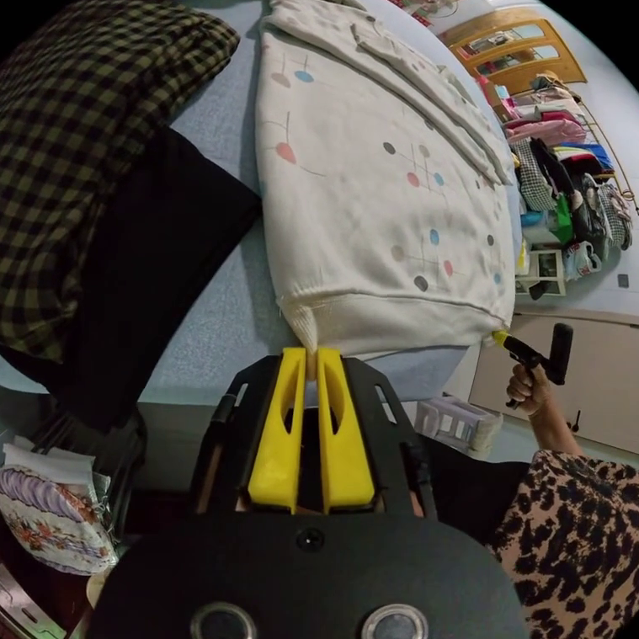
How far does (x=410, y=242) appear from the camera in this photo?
26.0cm

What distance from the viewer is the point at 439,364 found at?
317 millimetres

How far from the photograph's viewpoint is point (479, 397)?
2199 millimetres

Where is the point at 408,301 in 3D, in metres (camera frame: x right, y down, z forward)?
(0.094, -0.020, 0.243)

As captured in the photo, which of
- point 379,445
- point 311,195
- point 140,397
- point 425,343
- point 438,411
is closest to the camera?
point 379,445

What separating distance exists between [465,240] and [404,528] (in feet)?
1.313

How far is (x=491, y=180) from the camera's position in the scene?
0.399 metres

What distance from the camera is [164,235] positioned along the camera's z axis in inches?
5.51

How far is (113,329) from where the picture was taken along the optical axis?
125mm

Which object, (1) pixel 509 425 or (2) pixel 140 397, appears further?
(1) pixel 509 425

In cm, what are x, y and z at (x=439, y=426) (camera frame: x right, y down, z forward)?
(111.0, 93.0, 185.1)

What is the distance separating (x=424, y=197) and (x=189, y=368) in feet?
1.066

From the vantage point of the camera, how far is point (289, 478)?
2.31 inches

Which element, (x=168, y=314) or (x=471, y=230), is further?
(x=471, y=230)

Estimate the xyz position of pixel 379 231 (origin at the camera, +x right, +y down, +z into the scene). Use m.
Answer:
(0.061, -0.091, 0.233)

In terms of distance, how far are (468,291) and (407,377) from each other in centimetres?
17.0

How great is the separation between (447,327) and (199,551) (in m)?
0.331

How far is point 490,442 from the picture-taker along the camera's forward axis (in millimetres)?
1314

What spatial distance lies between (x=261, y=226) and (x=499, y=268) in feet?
1.505

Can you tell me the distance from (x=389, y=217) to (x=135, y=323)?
0.252 m

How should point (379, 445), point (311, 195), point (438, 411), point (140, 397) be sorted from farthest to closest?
point (438, 411)
point (311, 195)
point (140, 397)
point (379, 445)

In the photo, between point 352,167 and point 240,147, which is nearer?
point 240,147

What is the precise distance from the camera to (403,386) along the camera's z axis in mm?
281
